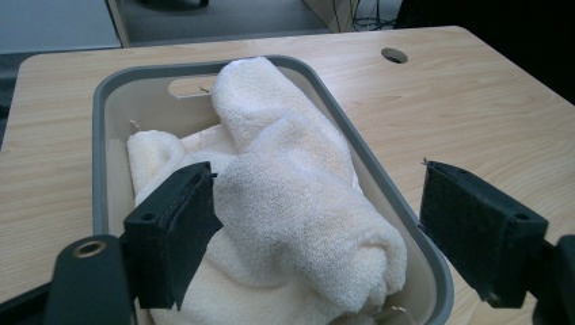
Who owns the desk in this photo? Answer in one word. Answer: Unknown
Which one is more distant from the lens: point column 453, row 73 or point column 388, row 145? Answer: point column 453, row 73
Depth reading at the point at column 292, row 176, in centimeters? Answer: roughly 16.6 centimeters
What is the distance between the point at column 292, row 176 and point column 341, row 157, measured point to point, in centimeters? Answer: roughly 6.1 centimeters
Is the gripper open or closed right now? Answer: The gripper is open, with its two black fingers spread apart.
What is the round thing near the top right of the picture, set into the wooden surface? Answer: It is a round hole in the tabletop.
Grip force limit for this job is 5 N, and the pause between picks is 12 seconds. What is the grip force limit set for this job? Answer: The grip force limit is 5 N.
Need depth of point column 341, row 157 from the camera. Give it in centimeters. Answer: roughly 21.4 centimeters
